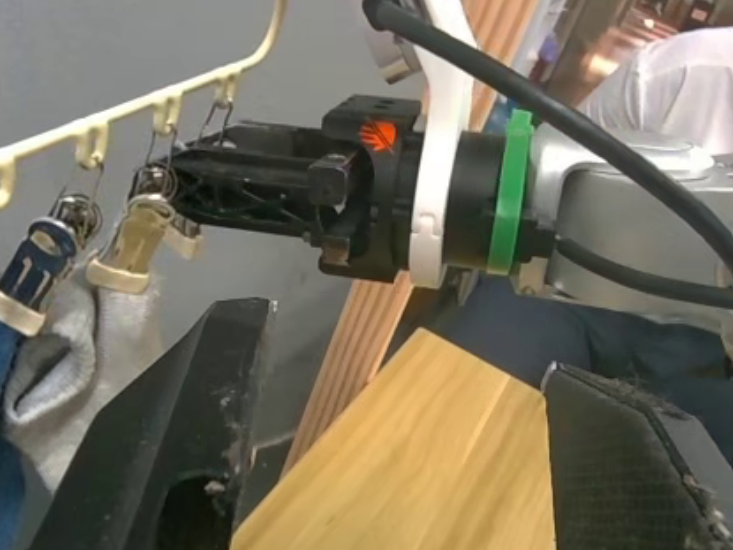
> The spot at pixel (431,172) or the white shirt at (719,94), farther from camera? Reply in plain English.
That's the white shirt at (719,94).
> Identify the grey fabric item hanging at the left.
It appears to be a grey sock hanging from a clip.
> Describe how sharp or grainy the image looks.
Slightly soft and grainy.
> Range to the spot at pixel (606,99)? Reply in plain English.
It's about 949 millimeters away.
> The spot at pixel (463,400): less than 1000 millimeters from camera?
yes
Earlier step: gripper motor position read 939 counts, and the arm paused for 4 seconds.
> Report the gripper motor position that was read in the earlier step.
The gripper motor position read 939 counts.
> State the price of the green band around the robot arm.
Can't tell from a photo.
